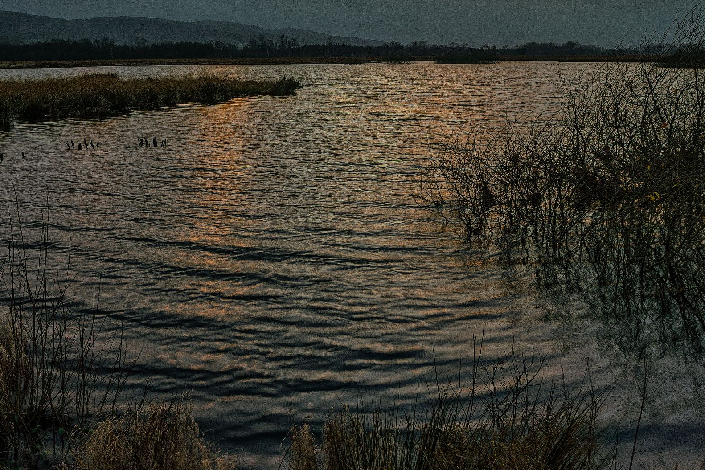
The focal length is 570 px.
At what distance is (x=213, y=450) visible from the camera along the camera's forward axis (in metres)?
6.07

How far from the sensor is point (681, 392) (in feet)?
25.2

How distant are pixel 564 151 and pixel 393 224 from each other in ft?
15.2

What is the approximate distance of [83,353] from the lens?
6.03 meters

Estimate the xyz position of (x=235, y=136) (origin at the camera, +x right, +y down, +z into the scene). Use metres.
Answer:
(-6.61, -5.64, 31.46)

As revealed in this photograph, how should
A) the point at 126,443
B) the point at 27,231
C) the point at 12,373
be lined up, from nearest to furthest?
the point at 126,443 < the point at 12,373 < the point at 27,231

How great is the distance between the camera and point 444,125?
35626mm

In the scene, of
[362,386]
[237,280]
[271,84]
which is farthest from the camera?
[271,84]

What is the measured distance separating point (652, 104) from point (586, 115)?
2.05 meters

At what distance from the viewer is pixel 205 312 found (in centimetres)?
981

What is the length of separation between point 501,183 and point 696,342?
8.17 meters

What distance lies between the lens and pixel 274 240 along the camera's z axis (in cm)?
1400

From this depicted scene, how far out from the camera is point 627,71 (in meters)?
13.4

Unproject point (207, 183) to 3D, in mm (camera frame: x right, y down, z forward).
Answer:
(-5134, -1875, 19902)

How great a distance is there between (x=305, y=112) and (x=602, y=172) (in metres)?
32.5

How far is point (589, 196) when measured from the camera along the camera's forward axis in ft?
45.4

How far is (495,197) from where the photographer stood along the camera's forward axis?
16.8 metres

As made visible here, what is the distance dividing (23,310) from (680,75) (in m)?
12.8

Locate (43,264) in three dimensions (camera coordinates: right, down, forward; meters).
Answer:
(-6.15, 0.54, 11.22)

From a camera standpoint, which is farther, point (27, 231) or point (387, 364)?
point (27, 231)

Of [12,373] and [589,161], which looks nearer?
[12,373]

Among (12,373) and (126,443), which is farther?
(12,373)

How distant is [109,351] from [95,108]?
3701 centimetres
